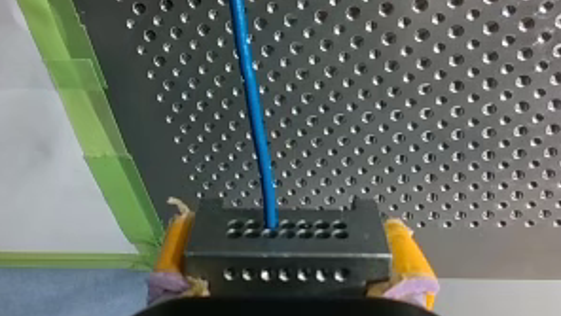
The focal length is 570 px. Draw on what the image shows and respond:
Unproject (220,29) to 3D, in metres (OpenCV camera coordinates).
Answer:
(-0.040, -0.086, 0.377)

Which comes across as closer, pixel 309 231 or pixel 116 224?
pixel 309 231

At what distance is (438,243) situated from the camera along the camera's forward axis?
47.3 centimetres

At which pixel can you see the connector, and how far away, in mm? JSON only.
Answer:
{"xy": [285, 273], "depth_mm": 112}

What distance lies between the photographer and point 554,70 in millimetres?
356

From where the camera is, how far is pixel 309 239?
0.11m

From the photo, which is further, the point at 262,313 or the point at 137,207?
the point at 137,207

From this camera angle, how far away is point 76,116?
45.2 centimetres

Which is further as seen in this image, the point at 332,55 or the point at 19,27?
the point at 19,27

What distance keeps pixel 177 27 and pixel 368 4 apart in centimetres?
12.8

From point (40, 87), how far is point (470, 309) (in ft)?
1.37

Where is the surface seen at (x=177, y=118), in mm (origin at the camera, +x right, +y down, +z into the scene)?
(-79, -30, 434)

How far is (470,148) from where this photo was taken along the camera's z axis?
40.5cm

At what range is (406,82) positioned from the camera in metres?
0.38

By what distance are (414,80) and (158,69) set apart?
0.586 ft

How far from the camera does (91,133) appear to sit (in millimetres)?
460

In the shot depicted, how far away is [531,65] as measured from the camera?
0.36 m

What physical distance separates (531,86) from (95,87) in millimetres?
306
